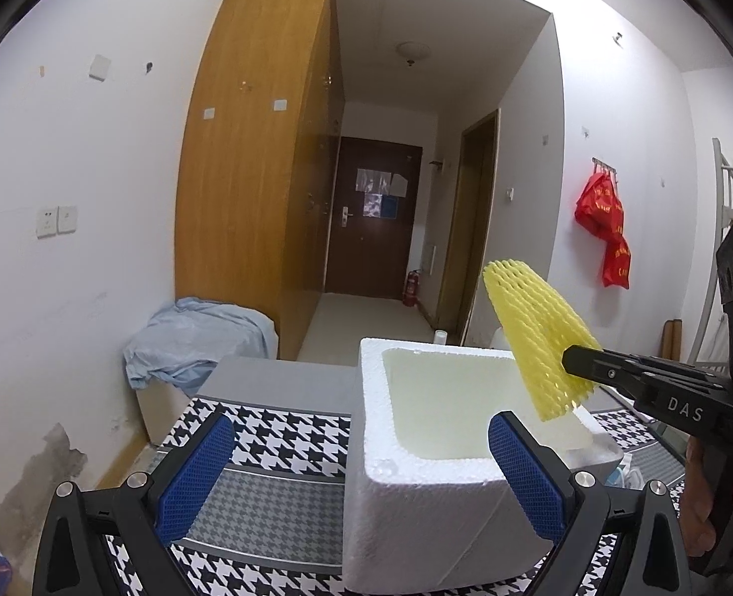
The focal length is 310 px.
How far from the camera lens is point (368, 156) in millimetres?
3577

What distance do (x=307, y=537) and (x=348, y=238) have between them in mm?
3748

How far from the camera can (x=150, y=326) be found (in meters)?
1.09

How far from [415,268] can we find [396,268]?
0.26 metres

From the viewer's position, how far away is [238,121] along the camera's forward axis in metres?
1.17

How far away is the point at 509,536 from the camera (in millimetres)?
141

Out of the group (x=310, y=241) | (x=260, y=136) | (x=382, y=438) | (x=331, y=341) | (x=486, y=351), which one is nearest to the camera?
(x=382, y=438)

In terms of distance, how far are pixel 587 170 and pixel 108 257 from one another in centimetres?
215.4

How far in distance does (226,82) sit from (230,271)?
969mm

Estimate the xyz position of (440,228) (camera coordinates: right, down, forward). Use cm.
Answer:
(78.4, -74.6, 312.6)

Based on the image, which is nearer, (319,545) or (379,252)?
(319,545)

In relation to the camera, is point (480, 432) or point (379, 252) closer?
point (480, 432)

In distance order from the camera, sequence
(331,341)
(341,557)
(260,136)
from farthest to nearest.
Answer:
(331,341), (260,136), (341,557)

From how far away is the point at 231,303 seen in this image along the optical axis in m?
1.39

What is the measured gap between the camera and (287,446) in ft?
1.10

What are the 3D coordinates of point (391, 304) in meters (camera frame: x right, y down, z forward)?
(0.312, 0.077, 3.799)

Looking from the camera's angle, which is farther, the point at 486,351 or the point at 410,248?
the point at 410,248

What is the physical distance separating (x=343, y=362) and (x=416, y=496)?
6.833 feet

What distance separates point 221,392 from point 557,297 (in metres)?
0.45

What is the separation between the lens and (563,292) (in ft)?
4.37

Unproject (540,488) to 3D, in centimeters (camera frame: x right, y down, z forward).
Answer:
(5.0, 5.2, 6.4)

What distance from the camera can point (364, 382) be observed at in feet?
0.67

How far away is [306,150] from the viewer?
4.998 ft
